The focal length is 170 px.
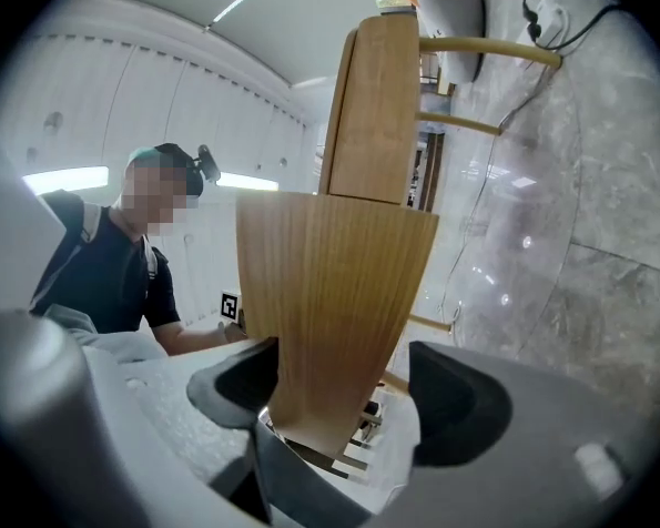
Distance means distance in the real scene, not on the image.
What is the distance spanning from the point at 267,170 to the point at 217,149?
1.077 m

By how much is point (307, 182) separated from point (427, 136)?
8.857 ft

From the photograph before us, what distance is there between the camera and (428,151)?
7.517 feet

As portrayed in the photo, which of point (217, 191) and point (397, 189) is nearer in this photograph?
point (397, 189)

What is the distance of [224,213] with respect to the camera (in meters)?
2.410

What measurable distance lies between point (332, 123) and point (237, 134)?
3008 millimetres

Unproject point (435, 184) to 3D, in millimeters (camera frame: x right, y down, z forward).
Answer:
(1608, -1216, 2142)

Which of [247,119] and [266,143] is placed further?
[266,143]

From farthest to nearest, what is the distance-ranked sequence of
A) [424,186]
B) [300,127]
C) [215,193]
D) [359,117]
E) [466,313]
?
[300,127]
[424,186]
[215,193]
[466,313]
[359,117]

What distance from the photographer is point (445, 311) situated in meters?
0.738

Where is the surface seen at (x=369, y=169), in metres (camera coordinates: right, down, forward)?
(0.058, -0.140, 0.222)

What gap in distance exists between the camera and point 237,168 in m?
2.335

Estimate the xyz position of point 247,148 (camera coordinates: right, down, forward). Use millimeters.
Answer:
(-1415, -1947, 2345)

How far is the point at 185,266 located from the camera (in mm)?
2039

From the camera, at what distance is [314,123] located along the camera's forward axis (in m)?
3.221

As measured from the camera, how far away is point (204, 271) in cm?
234.9

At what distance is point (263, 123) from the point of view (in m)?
2.391

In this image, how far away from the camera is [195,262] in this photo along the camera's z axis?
85.62 inches

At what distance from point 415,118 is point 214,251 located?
301.3cm

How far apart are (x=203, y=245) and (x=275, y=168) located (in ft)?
6.633

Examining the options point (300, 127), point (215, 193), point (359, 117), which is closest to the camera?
point (359, 117)

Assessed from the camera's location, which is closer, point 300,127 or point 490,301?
point 490,301

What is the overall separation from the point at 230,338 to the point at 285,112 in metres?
4.094
